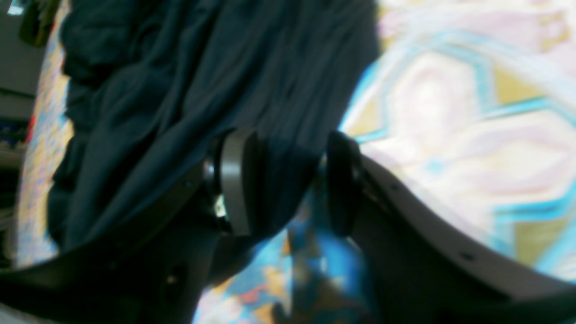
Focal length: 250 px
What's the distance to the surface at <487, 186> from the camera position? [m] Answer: 0.085 m
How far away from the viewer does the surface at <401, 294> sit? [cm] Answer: 7.0 cm
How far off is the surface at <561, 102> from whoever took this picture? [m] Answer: 0.077 m
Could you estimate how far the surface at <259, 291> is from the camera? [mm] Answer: 131 mm
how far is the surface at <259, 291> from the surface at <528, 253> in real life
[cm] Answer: 11.3 cm
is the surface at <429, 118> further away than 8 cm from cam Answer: yes
